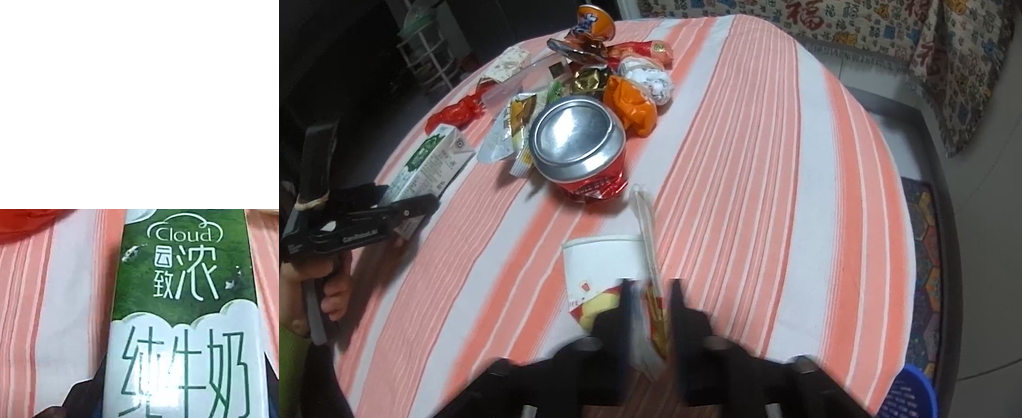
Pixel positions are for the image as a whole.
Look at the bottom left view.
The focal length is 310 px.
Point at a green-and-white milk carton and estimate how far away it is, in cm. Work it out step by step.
Pixel: (184, 326)
Edges: (109, 342), (262, 342)
Size in the image = 262 - 109 = 153 px
Physical size ~ 4.7 cm
Depth = focal length * physical size / size in the image = 310 * 4.7 / 153 = 9.5 cm
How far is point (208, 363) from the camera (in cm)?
8.8
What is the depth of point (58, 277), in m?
0.15
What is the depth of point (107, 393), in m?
0.08
